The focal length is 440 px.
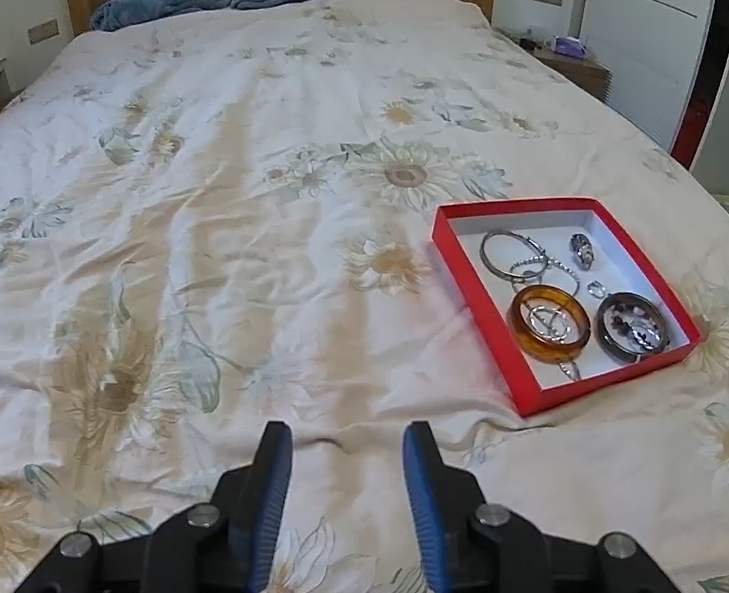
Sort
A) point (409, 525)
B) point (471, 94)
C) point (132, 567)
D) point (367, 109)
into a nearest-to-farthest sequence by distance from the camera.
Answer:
point (132, 567), point (409, 525), point (367, 109), point (471, 94)

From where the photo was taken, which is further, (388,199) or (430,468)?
(388,199)

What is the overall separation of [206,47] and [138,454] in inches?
43.78

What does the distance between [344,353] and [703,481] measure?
30.0cm

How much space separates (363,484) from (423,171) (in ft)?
1.246

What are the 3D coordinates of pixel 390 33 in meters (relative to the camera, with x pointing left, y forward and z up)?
(-0.083, 1.124, 0.785)

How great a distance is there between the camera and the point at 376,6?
1.240m

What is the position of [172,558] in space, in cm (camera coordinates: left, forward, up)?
(3.3, 5.9, -4.5)

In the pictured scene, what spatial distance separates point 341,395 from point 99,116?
0.761m

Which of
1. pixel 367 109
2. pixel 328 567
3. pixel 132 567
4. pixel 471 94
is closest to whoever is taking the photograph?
pixel 132 567

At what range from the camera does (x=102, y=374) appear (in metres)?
0.300

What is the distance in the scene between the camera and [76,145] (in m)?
0.599

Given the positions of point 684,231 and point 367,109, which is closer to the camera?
point 684,231

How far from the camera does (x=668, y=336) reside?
34.4cm

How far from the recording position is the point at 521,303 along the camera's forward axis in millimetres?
371

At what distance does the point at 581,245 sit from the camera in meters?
0.420

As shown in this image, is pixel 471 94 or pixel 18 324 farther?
pixel 471 94

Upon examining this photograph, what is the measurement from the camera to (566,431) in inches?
11.00

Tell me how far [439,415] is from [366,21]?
51.90 inches

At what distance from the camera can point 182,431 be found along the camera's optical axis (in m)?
0.274

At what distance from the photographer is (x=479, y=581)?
0.206 ft

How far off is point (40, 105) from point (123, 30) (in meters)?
0.484

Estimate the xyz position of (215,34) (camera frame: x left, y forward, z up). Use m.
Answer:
(0.436, 1.079, 0.797)
